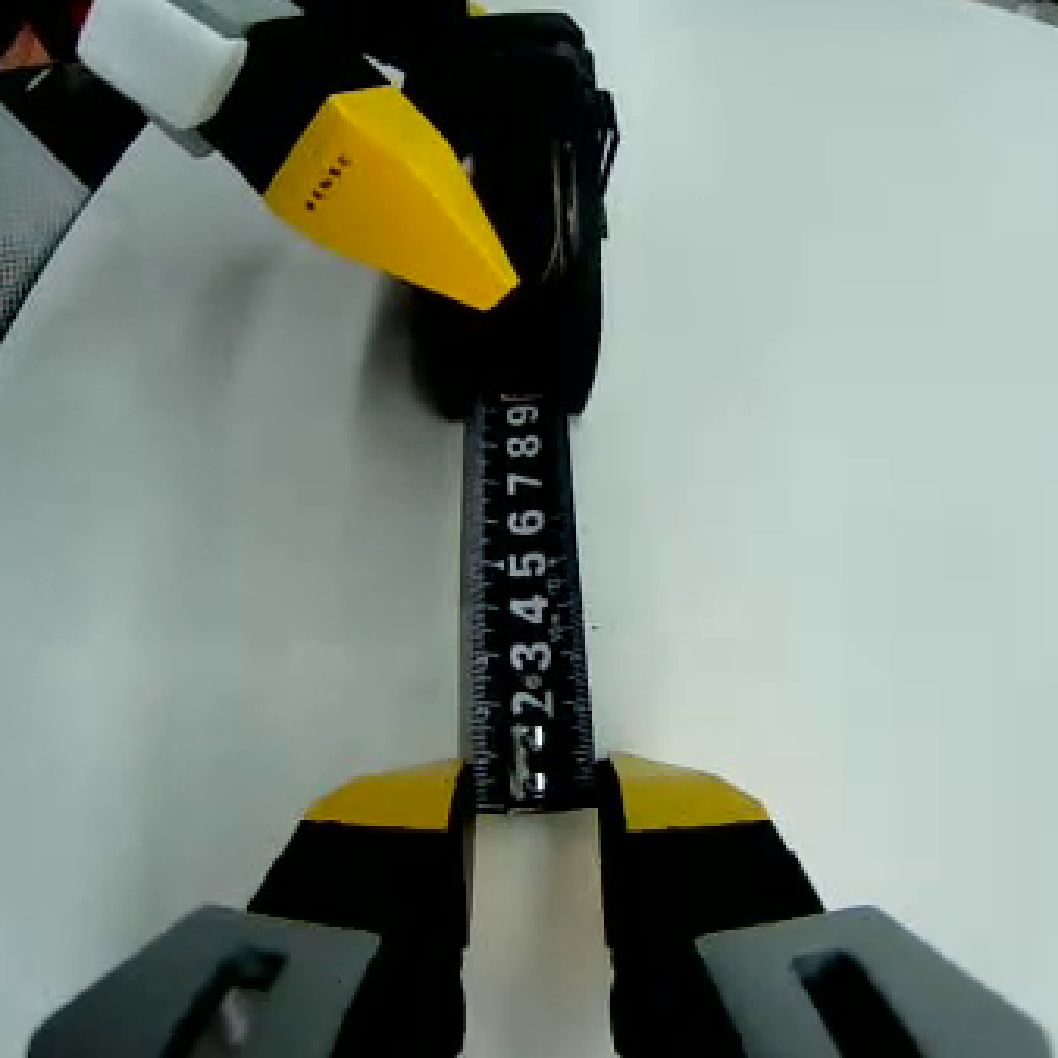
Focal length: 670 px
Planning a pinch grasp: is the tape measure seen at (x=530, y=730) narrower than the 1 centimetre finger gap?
nope
